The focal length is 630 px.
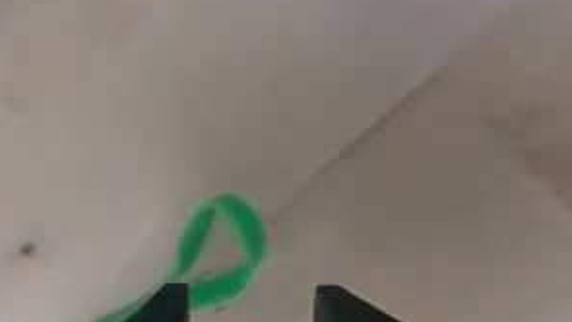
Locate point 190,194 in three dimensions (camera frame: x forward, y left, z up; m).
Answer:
(0.124, 0.019, -0.007)

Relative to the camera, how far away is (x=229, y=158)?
0.121 metres

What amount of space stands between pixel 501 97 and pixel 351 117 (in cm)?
2.4

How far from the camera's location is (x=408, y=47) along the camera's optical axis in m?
0.113

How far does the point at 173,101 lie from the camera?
120mm

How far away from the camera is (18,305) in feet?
0.450

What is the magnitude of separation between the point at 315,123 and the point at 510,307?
49 millimetres

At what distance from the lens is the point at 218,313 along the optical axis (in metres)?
0.130

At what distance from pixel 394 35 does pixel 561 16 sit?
0.082 feet

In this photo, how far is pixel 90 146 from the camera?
125 millimetres

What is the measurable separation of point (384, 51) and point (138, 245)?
61 mm

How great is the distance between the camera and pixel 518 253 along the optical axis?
120 millimetres

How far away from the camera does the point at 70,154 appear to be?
126 mm

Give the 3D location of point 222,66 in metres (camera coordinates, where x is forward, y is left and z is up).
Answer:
(0.117, 0.012, 0.017)

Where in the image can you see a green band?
[208,255]
